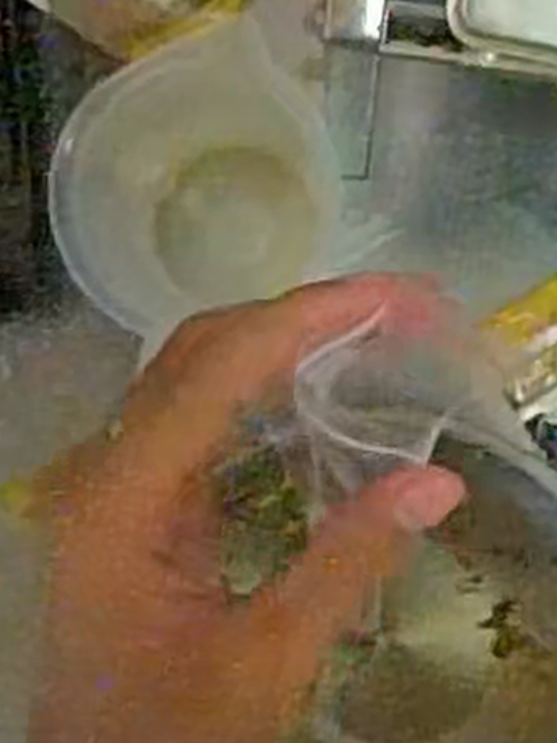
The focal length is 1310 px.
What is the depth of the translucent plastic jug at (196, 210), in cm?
49.7
